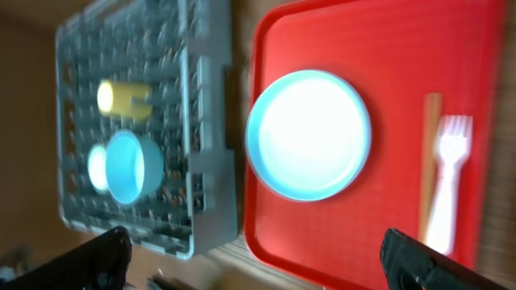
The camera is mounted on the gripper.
(1) Is the breadth of the plate near (309,132) smaller than 10 cm? Yes or no?
Solution: no
(2) Which is closer to the camera if you compare the fork near (447,185) and the plate near (309,132)?
Solution: the fork
(3) Give me the range from the camera to the rack near (210,121).
Solution: 43.4 cm
